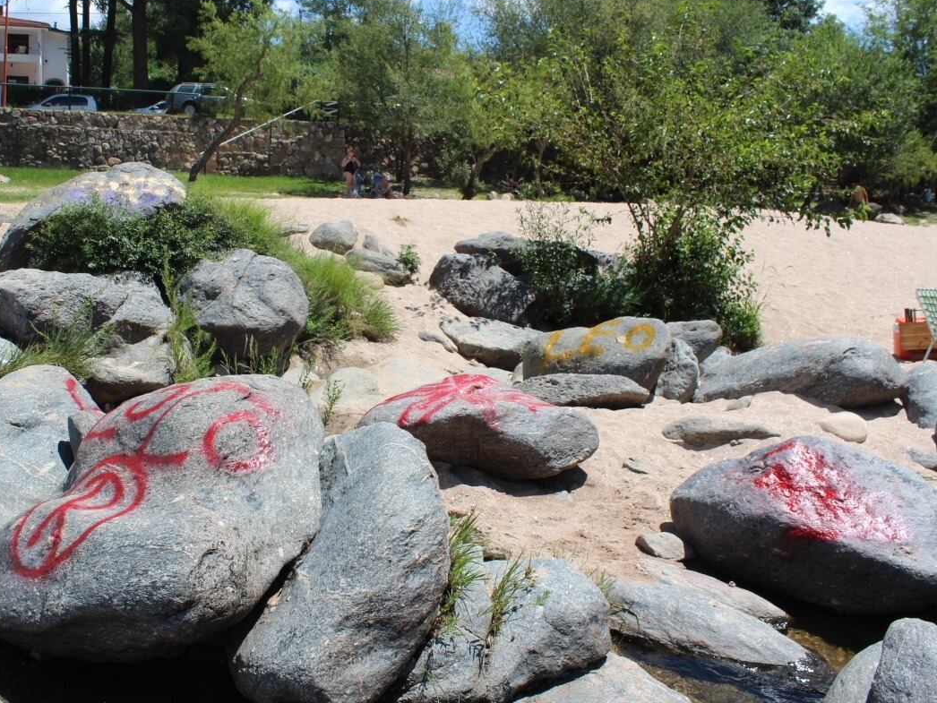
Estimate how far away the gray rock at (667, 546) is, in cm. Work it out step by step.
Edge pixels: (635, 539), (693, 552)
Actual span ≈ 36.4 cm
Apparent span = √((693 − 635)² + (552 − 539)²) = 59 px
Focal length ≈ 970 px
Distance = focal length × actual span / apparent span = 970 × 36.4 / 59 = 598.4 cm
